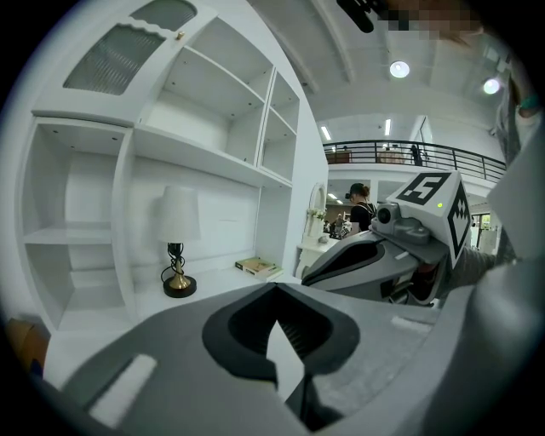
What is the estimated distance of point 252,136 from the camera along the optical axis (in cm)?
47.6

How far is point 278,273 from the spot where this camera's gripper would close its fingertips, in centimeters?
61.8

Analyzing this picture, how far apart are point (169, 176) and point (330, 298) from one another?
621mm

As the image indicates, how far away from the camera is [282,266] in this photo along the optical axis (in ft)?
2.43

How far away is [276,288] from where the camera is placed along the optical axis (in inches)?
3.85

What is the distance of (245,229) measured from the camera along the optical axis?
794mm

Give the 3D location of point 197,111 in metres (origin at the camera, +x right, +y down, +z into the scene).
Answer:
(-0.347, -0.499, 0.435)

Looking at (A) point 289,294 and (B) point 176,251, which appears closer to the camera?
(A) point 289,294

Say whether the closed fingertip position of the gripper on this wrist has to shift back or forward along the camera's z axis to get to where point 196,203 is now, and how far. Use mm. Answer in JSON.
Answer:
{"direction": "forward", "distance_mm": 287}

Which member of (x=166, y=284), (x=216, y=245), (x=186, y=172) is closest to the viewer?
(x=166, y=284)

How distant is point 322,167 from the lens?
185.7 cm

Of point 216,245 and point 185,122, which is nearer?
point 185,122

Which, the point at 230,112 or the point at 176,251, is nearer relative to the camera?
the point at 176,251

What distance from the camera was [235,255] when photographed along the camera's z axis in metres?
0.73

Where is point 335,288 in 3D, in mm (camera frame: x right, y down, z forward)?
(50, 56, 91)

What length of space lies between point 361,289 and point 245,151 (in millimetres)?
569

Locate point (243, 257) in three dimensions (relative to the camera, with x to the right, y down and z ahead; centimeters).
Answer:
(-18.7, 24.2, 78.4)

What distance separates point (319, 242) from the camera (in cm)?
159.9

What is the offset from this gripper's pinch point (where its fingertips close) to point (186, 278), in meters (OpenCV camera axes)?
(-0.354, 0.184, 0.320)

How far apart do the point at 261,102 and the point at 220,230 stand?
2.115ft

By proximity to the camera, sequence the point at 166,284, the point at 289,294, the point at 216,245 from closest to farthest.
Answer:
1. the point at 289,294
2. the point at 166,284
3. the point at 216,245

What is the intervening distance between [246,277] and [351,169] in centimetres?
392.8

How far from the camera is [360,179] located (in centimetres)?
311.9

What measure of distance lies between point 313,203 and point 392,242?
1556 millimetres

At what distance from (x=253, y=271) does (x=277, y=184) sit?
0.48 meters

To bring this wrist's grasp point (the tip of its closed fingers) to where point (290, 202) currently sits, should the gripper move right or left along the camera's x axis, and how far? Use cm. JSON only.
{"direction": "right", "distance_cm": 8.8}

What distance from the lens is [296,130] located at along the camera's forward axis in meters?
0.67
